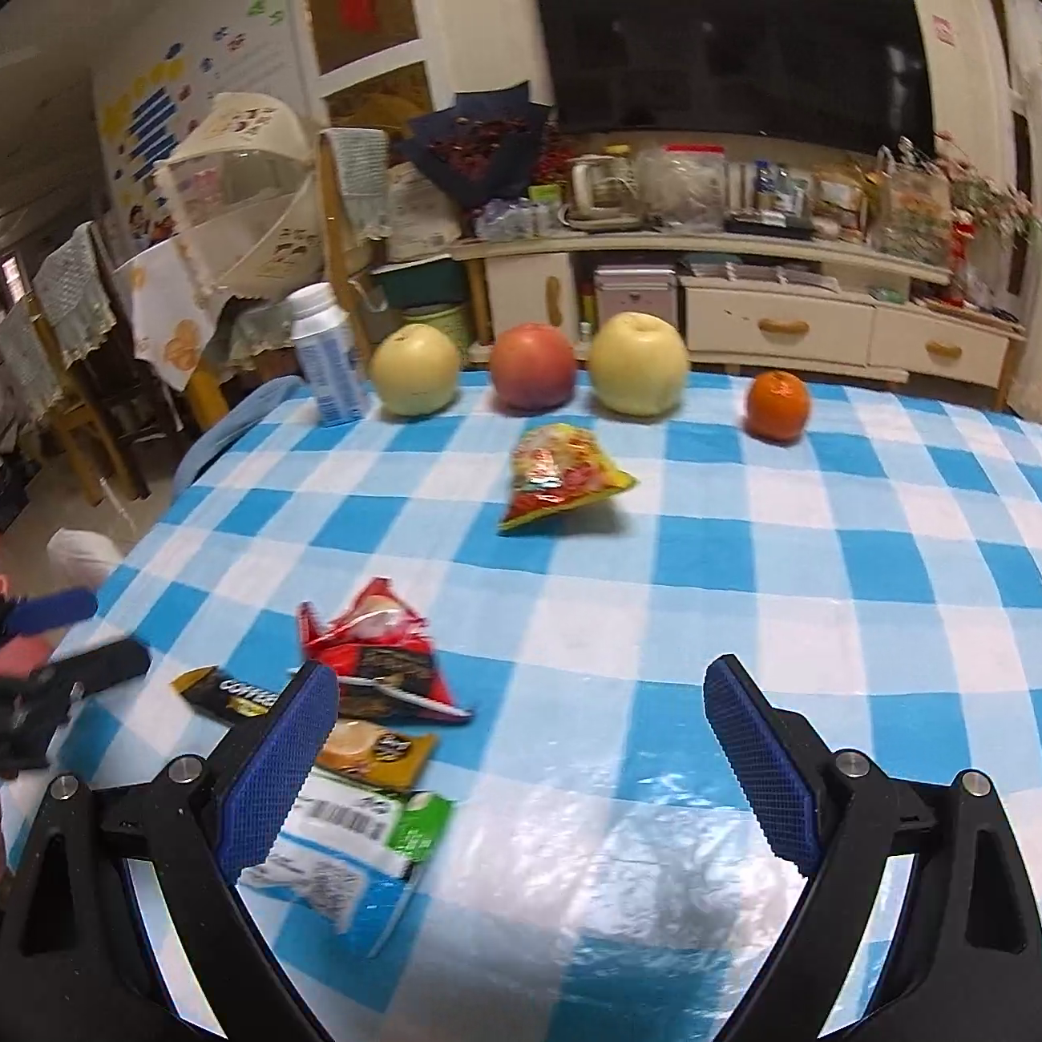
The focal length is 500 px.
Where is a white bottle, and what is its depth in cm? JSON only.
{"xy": [326, 353], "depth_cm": 40.1}
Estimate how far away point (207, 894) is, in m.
0.040
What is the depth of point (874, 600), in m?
0.213
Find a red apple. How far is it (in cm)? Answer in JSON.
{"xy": [532, 365], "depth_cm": 37.3}
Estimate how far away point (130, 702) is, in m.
0.225
